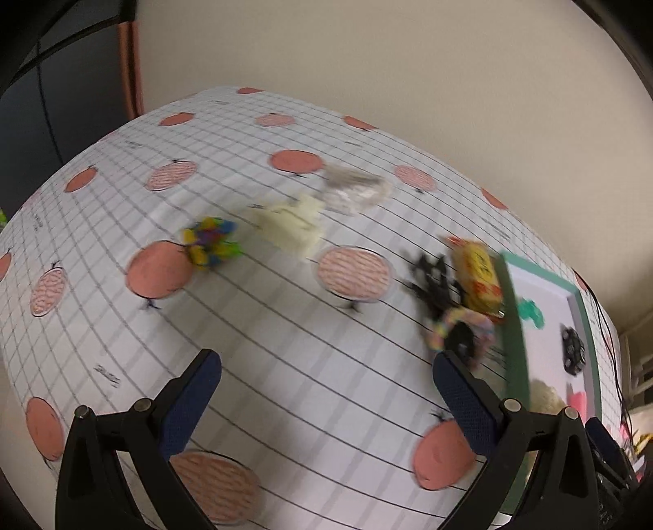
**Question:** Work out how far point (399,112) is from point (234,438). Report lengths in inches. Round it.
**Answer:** Approx. 21 inches

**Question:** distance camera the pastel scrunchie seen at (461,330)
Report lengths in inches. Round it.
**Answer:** Approx. 7 inches

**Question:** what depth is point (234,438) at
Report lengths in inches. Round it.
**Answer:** Approx. 5 inches

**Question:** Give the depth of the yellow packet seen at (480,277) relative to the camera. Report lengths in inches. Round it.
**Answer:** Approx. 9 inches

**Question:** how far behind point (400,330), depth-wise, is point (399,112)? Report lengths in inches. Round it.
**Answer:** Approx. 8 inches

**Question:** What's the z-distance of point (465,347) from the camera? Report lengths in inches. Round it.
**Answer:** Approx. 7 inches

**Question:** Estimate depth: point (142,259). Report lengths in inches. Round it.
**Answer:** Approx. 7 inches

